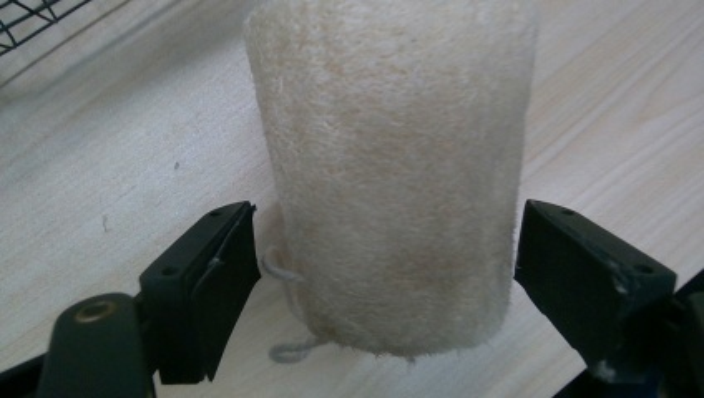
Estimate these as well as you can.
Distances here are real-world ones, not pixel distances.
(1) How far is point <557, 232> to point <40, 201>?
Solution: about 5.8 in
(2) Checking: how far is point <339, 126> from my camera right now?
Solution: about 2.9 in
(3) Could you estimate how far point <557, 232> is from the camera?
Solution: about 3.2 in
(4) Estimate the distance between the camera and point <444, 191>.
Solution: about 3.0 in
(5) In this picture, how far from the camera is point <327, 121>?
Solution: about 2.9 in
